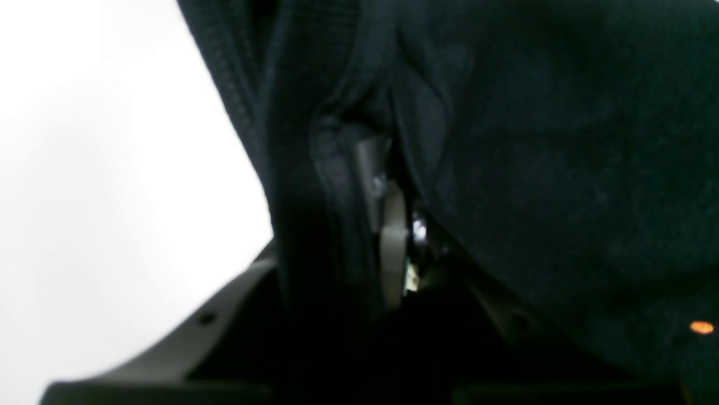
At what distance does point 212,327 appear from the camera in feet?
0.189

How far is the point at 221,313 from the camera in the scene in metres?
0.062

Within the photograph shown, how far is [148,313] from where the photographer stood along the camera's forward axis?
17.2 centimetres

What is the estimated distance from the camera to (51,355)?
0.599ft

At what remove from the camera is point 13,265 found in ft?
0.552
